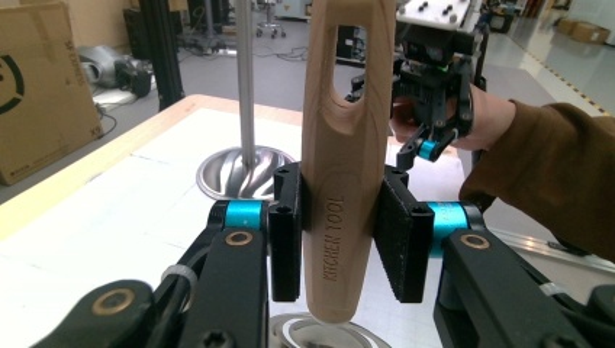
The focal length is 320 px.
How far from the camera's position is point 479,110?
31.8cm

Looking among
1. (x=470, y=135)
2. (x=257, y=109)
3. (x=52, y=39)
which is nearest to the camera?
(x=470, y=135)

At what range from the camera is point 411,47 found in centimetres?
27.6

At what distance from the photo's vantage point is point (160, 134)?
0.561 meters

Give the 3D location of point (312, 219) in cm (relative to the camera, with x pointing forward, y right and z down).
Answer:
(9.6, 0.2, 1.4)

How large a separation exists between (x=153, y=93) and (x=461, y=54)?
2.333 metres

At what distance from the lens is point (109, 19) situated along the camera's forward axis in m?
2.545

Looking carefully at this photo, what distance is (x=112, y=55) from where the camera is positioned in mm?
2106

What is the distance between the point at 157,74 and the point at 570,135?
4.542 feet

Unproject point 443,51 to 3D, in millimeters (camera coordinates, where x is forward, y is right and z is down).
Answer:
(261, 114, -102)

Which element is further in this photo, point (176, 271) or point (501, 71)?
point (501, 71)

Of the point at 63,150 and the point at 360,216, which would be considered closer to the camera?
the point at 360,216

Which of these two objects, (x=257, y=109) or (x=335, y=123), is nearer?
(x=335, y=123)

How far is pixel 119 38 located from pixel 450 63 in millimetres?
3155

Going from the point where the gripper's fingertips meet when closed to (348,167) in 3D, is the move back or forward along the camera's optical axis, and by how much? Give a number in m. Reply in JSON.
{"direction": "back", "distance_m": 0.025}

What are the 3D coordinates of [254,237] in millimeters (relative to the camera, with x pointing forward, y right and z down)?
(71, -12, 15)

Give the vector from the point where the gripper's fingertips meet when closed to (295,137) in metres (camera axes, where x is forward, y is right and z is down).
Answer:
(0.450, -0.031, -0.071)

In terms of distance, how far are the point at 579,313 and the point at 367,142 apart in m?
0.055

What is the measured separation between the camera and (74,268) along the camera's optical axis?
30.8cm

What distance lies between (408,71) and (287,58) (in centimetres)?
303.2

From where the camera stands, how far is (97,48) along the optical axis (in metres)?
2.081

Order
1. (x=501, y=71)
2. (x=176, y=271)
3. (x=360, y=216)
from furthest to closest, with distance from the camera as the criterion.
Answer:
(x=501, y=71) > (x=360, y=216) > (x=176, y=271)

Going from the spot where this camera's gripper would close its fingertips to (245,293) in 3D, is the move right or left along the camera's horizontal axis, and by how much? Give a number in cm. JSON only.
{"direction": "left", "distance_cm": 2.1}

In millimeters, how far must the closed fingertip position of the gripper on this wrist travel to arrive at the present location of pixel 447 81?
224

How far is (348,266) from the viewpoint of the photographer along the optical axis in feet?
0.336

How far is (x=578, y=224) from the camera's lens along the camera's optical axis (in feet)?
1.069

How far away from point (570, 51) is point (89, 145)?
5066 millimetres
